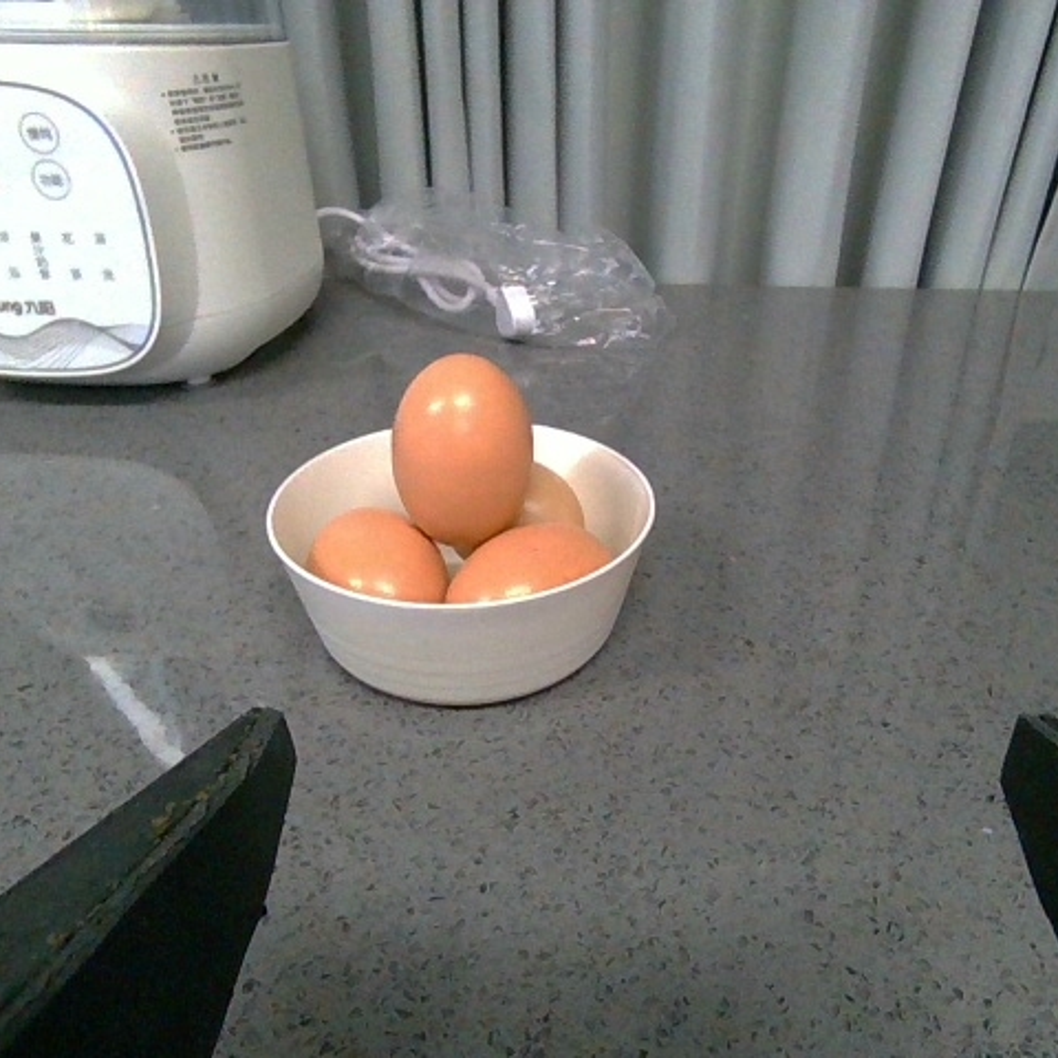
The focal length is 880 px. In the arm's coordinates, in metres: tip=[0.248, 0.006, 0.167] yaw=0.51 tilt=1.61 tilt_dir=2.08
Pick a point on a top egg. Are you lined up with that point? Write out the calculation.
Top egg: at (459, 448)
Going straight down, the gripper lands: below the picture
Error right in the picture ≈ -0.038 m
Error up in the picture ≈ 0.156 m
Picture right, in the arm's axes = (cos(yaw), sin(yaw)) = (cos(0.51), sin(0.51)) = (0.873, 0.488)
Picture up, in the arm's axes = (-sin(yaw), cos(yaw)) = (-0.488, 0.873)
Move = error right × picture right + error up × picture up = -0.038 × (0.873, 0.488) + 0.156 × (-0.488, 0.873) = (-0.109, 0.118) m
New position = tip + move = (0.248, 0.006) + (-0.109, 0.118) = (0.139, 0.124) m
Length of the move = √((-0.109)² + 0.118²) = 0.161 m
Lined up (within 0.02 m)? 0.161 ≥ 0.02, so no
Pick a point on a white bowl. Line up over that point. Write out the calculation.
White bowl: at (459, 629)
Going straight down, the gripper lands: below the picture
Error right in the picture ≈ -0.035 m
Error up in the picture ≈ 0.111 m
Picture right, in the arm's axes = (cos(yaw), sin(yaw)) = (cos(0.51), sin(0.51)) = (0.873, 0.488)
Picture up, in the arm's axes = (-sin(yaw), cos(yaw)) = (-0.488, 0.873)
Move = error right × picture right + error up × picture up = -0.035 × (0.873, 0.488) + 0.111 × (-0.488, 0.873) = (-0.085, 0.080) m
New position = tip + move = (0.248, 0.006) + (-0.085, 0.080) = (0.163, 0.086) m
Length of the move = √((-0.085)² + 0.080²) = 0.117 m
Lined up before the move (within 0.02 m)? 0.117 ≥ 0.02, so no
